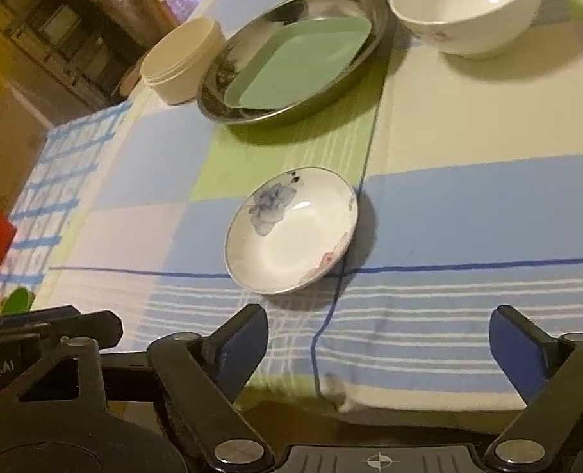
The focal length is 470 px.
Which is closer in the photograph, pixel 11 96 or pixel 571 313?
pixel 571 313

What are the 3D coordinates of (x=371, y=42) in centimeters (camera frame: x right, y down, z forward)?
(7.1, -18.1, 41.6)

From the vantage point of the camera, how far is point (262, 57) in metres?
0.51

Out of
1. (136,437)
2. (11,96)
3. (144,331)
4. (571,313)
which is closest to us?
(136,437)

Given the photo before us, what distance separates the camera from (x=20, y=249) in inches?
52.09

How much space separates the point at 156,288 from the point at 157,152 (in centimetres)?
19.1

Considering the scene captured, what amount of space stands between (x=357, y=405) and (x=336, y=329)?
4.9cm

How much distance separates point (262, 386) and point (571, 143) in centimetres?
25.2

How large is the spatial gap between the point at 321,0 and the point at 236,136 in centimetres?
18.8

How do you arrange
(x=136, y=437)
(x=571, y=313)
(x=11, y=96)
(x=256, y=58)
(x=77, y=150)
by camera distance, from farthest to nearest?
(x=11, y=96), (x=77, y=150), (x=256, y=58), (x=571, y=313), (x=136, y=437)

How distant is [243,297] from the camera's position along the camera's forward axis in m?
0.34

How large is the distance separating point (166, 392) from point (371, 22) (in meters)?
0.44

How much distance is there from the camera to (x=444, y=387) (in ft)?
0.77

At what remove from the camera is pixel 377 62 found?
0.41m

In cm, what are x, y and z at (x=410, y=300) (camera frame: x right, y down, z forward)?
(6.9, 3.8, 27.1)

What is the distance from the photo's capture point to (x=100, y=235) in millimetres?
499

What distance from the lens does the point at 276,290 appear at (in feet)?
1.05

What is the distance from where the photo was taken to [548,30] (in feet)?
1.06

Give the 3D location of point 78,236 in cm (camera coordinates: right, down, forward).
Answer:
(-25.3, 0.4, 52.8)

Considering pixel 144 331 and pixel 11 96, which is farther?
pixel 11 96

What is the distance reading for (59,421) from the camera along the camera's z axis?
2.50 inches

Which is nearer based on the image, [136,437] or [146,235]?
[136,437]

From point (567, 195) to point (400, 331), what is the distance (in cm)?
12.8
